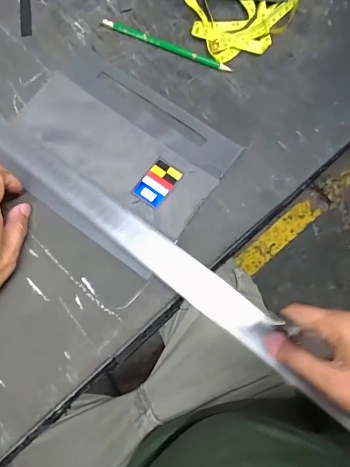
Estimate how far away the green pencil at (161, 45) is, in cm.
42.2
